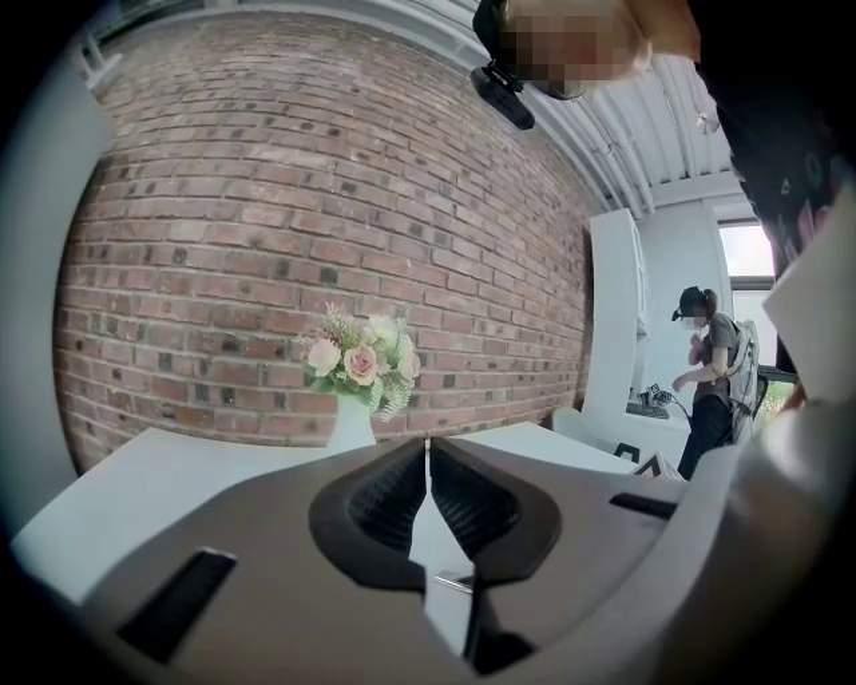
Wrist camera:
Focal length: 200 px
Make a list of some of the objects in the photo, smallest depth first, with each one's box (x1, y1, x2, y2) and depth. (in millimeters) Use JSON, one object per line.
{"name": "pink flower bouquet", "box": [301, 304, 420, 421], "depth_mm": 255}
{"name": "white flower vase", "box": [326, 395, 376, 456], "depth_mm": 280}
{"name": "white chair", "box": [551, 407, 639, 463], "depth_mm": 829}

